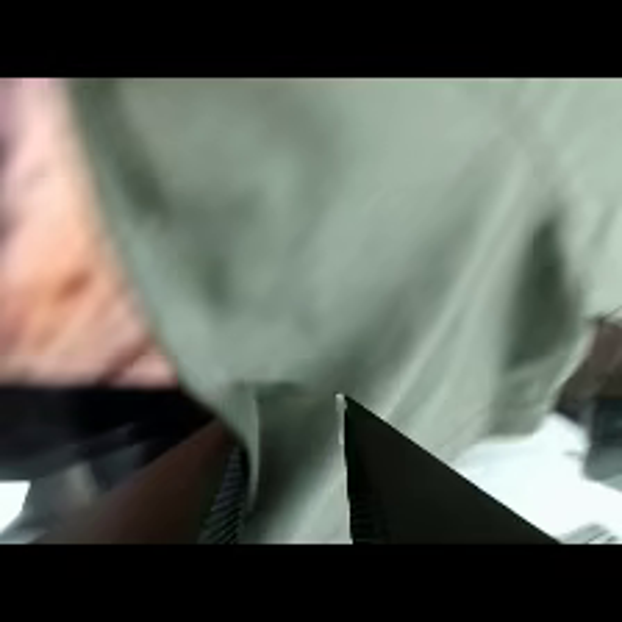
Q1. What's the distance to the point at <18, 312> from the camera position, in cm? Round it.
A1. It's 14 cm away.

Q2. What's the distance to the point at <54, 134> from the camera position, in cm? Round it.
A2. It's 13 cm away.

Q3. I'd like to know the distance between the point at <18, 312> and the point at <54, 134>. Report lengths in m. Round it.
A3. ~0.04 m

